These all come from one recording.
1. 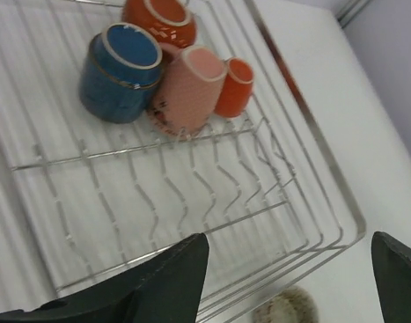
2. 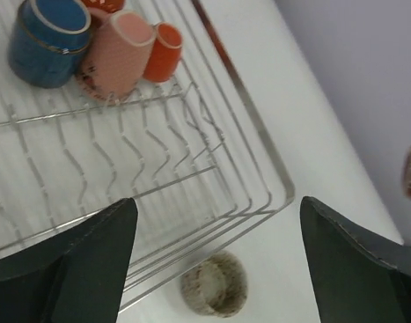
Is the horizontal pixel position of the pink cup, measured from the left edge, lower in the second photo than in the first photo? yes
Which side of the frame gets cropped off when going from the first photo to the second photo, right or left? left
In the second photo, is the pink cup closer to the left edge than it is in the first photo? yes
